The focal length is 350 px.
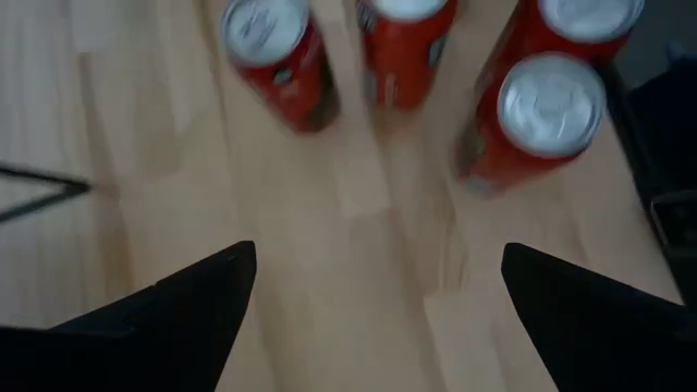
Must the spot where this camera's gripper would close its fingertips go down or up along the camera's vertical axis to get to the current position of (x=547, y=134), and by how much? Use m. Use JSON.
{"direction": "up", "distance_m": 0.053}

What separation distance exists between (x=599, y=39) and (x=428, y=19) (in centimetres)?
9.3

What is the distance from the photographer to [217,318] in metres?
0.081

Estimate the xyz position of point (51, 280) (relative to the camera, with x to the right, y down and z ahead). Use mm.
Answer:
(-283, 77, 330)

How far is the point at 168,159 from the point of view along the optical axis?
1.102ft

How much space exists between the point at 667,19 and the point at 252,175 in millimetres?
396

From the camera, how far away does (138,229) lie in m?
0.328

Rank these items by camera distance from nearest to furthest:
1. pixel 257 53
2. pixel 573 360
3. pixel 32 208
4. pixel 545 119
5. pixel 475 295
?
pixel 573 360 < pixel 545 119 < pixel 257 53 < pixel 475 295 < pixel 32 208

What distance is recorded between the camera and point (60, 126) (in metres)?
0.353

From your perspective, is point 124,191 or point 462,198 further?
point 124,191

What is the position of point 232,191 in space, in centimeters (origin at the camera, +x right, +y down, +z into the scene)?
(-10.9, -0.8, 32.5)

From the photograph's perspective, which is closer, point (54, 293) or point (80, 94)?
point (54, 293)

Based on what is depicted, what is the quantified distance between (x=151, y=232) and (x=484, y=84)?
323mm

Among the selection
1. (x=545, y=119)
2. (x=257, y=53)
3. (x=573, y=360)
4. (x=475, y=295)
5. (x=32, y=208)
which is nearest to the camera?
(x=573, y=360)

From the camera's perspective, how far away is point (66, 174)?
1.131ft

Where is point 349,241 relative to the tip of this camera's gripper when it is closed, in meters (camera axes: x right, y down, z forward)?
(-0.012, 0.017, 0.198)

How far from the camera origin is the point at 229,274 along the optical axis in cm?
8.7

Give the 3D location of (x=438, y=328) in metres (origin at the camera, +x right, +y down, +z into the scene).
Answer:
(0.072, 0.106, 0.290)

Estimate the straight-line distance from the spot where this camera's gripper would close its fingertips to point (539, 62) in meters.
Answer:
0.153

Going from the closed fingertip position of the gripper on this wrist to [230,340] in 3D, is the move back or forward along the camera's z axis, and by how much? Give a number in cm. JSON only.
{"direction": "back", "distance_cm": 2.0}

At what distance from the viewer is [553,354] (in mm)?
85

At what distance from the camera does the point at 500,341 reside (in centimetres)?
28.4

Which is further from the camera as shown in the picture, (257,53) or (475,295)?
(475,295)

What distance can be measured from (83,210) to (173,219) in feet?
0.310

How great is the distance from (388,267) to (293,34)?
193 millimetres

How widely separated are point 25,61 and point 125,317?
1.525ft

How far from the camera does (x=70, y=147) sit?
0.349 metres
